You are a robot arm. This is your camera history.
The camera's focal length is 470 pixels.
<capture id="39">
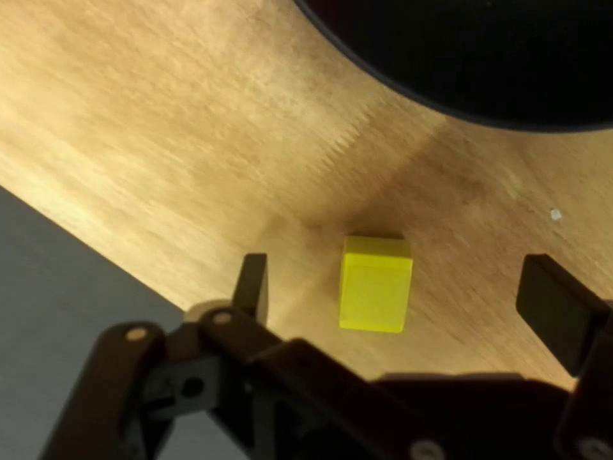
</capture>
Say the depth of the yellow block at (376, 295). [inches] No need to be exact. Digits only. 8
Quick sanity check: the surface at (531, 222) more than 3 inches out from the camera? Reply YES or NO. YES
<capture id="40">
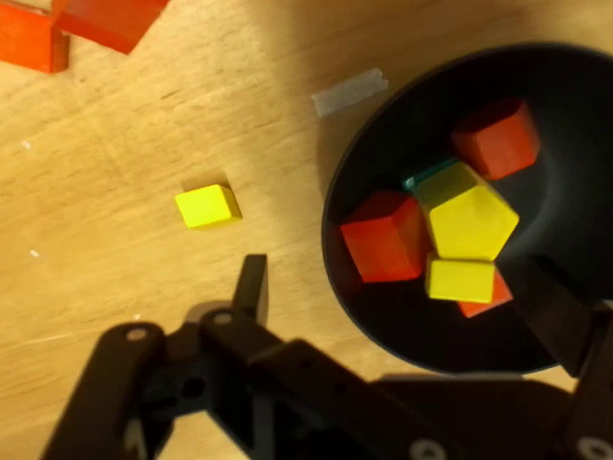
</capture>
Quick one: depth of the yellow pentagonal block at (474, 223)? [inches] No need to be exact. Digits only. 8
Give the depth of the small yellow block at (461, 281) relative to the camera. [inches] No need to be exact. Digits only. 8
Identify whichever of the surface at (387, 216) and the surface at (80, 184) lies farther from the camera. surface at (80, 184)
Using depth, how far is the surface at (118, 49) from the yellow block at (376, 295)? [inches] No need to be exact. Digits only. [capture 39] 6
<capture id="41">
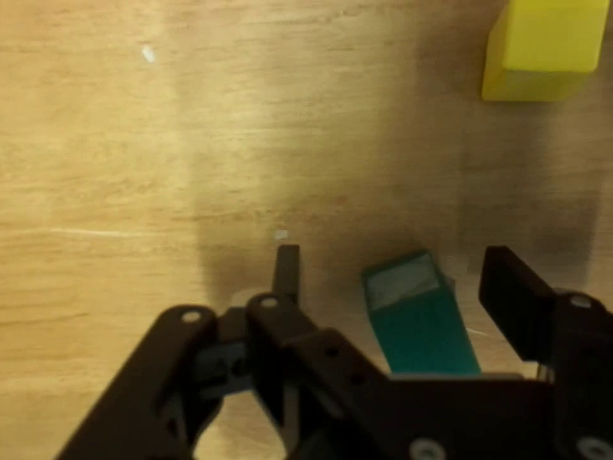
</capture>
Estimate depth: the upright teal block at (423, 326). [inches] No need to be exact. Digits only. 6
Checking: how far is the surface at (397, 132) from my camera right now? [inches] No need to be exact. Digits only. 6
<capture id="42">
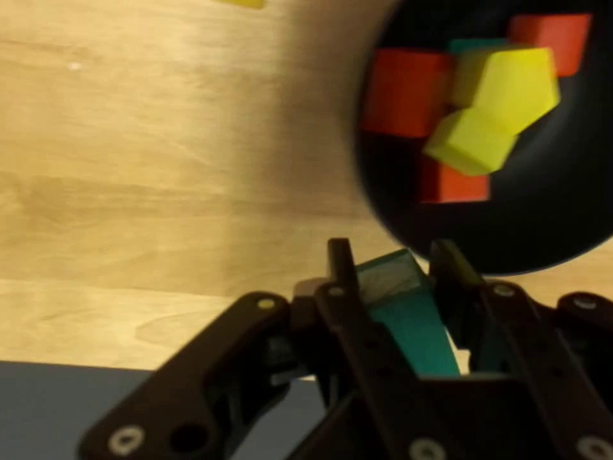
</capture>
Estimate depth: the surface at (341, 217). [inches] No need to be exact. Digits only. 12
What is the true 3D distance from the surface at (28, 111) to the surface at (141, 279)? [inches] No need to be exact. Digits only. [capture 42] 5
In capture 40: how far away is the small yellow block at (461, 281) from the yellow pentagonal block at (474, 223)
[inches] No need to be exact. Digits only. 1
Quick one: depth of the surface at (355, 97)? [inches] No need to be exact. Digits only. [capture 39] 7
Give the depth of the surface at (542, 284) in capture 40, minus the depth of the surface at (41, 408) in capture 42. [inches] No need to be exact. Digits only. -9
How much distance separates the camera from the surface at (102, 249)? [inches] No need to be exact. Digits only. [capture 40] 12
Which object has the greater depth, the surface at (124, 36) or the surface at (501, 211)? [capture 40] surface at (124, 36)
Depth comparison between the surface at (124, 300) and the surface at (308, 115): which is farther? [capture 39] surface at (124, 300)
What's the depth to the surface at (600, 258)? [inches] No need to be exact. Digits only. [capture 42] 13
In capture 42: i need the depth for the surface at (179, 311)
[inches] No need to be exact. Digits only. 13
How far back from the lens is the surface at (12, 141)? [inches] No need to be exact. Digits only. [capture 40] 11
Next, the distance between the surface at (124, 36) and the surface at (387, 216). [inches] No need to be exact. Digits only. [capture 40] 6
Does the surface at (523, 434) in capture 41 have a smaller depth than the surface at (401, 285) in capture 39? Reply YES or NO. YES
